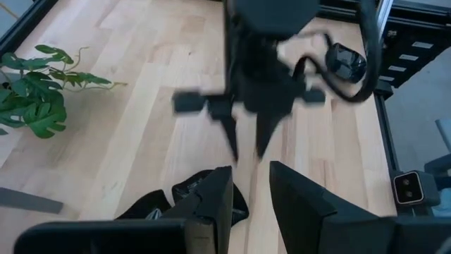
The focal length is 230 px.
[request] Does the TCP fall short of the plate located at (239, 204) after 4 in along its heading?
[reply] Yes.
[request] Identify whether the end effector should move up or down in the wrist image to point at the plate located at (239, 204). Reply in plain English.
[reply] In the camera picture, the jaws need to travel toward the plate located at (239, 204) by going down.
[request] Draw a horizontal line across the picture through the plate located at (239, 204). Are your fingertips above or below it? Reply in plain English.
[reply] In the picture, the fingertips are above the plate located at (239, 204).
